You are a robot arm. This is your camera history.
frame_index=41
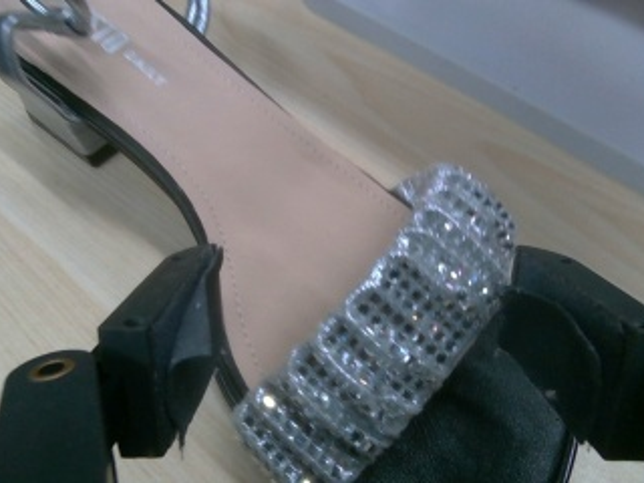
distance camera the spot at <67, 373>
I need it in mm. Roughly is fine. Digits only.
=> 60
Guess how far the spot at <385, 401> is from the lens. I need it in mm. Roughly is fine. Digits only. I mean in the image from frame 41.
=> 93
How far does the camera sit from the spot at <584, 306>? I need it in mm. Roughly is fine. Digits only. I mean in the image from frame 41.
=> 72
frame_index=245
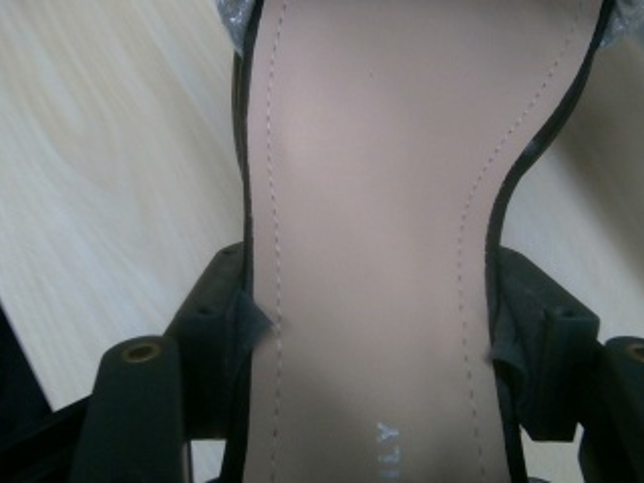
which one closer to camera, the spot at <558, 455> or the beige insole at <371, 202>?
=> beige insole at <371, 202>
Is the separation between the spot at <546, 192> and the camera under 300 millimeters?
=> Yes.
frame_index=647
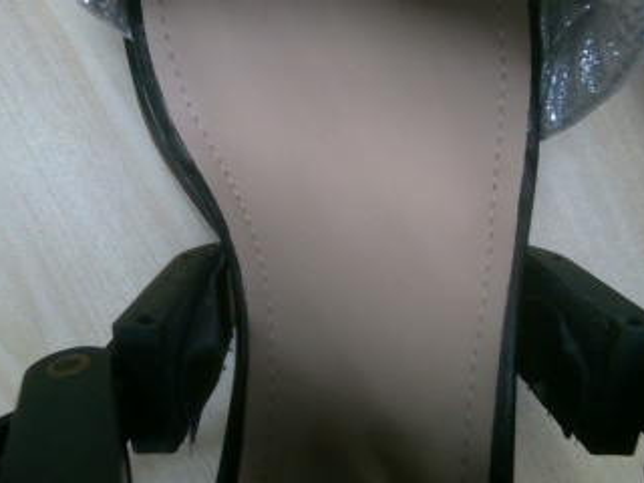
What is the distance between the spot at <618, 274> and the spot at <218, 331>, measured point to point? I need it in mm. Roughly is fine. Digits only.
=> 92
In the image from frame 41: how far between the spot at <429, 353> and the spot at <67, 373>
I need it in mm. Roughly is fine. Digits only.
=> 69
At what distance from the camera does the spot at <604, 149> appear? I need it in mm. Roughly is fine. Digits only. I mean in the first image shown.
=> 165
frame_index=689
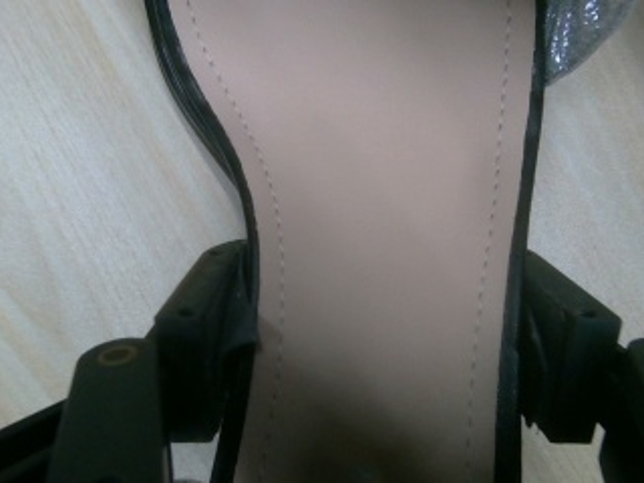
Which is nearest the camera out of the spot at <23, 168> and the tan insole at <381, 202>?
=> tan insole at <381, 202>
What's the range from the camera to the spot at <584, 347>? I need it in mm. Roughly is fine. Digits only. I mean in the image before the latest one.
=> 68
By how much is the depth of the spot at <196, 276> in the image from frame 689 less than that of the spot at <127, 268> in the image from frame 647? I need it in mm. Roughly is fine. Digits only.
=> 28
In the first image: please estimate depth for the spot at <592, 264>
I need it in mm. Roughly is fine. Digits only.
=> 151
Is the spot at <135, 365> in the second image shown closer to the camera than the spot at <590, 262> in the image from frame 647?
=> Yes.
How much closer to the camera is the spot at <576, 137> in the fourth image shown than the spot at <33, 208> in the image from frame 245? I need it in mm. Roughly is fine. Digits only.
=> 83
